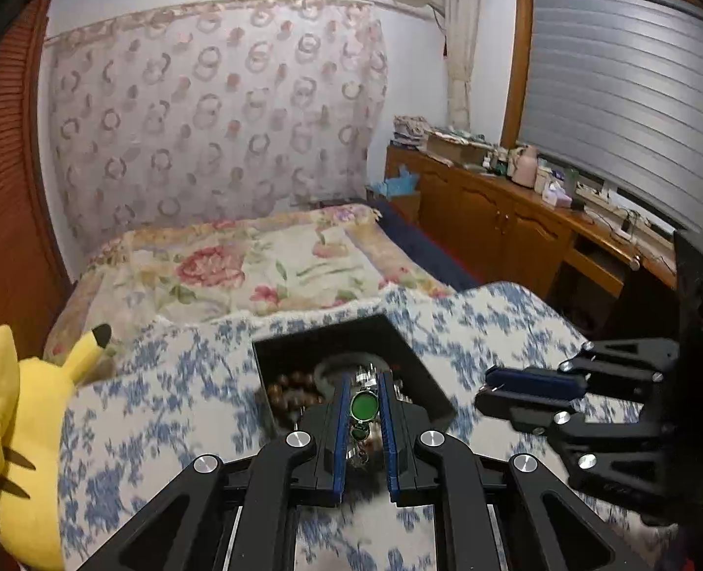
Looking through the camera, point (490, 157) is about 1644 millimeters away.
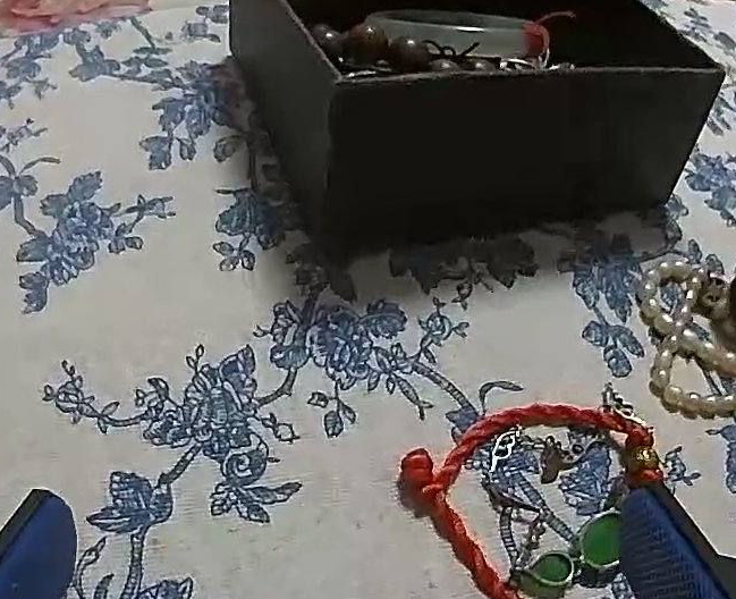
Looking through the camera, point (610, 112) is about 183 millimeters away.
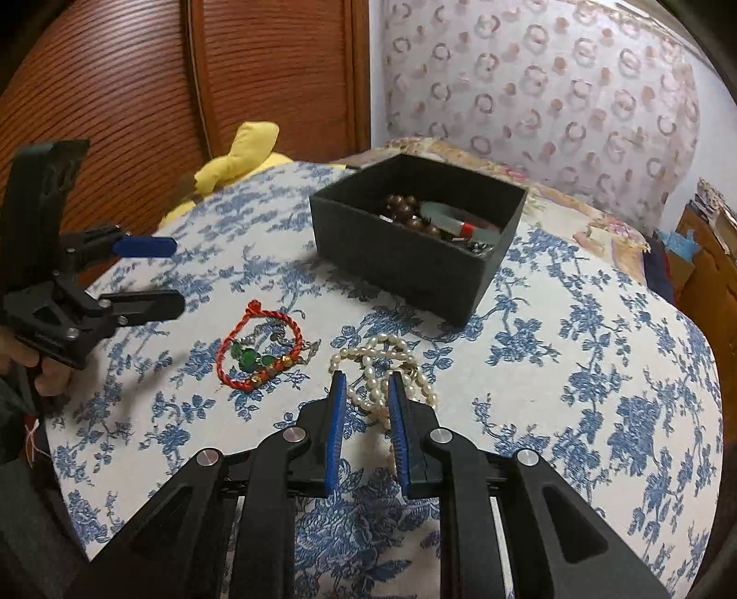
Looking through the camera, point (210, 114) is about 595 millimeters away.
